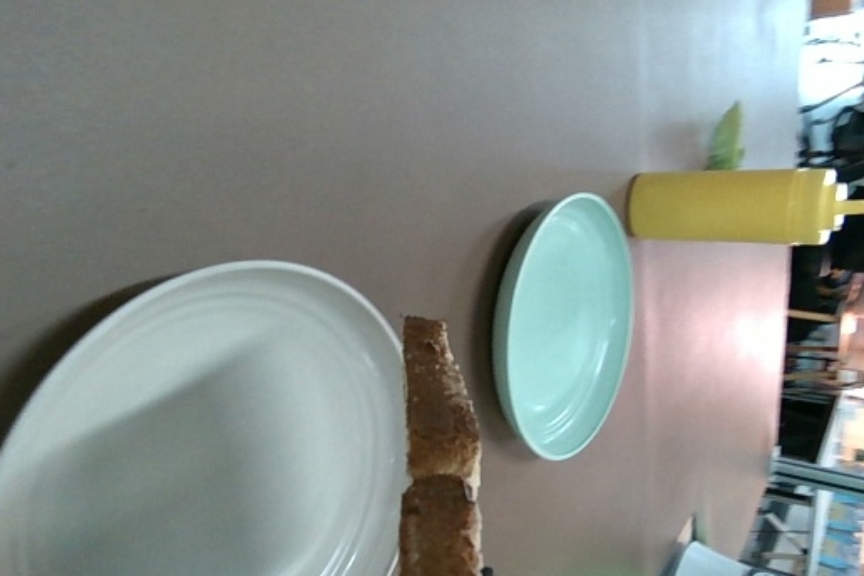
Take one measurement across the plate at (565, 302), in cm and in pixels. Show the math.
Real span ≈ 20.0 cm
Edges: (556, 459), (569, 197)
Span in the image = √((569 - 556)² + (459 - 197)²) = 262 px
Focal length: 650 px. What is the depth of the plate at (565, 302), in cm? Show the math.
Depth = focal length × real span / span in the image = 650 × 20.0 / 262 = 49.6 cm
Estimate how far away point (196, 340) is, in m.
0.257
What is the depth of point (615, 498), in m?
0.683
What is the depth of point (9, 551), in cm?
20.5
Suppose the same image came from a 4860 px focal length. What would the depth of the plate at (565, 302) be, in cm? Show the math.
Depth = focal length × real span / span in the image = 4860 × 20.0 / 262 = 371.0 cm
